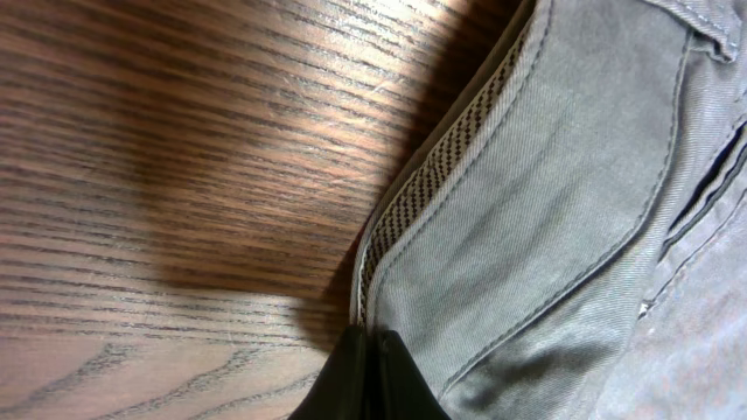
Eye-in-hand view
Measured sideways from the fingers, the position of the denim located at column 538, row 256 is 5.5 cm to the right.
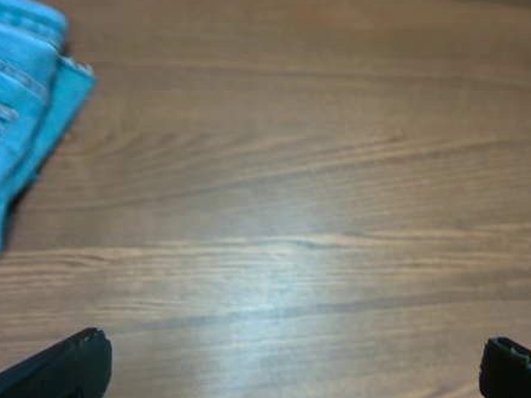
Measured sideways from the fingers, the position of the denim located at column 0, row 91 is 25.9 cm to the left.
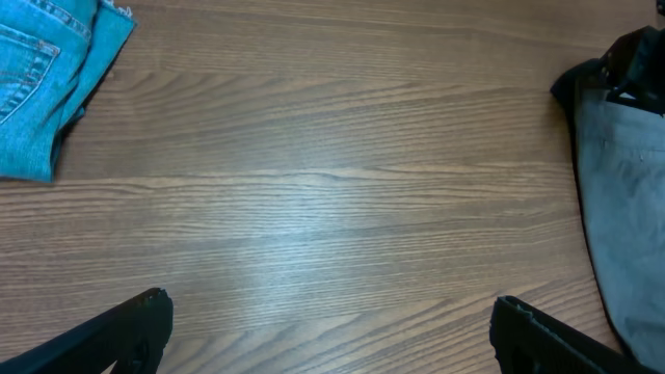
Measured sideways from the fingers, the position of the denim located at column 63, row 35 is 25.6 cm to the left.
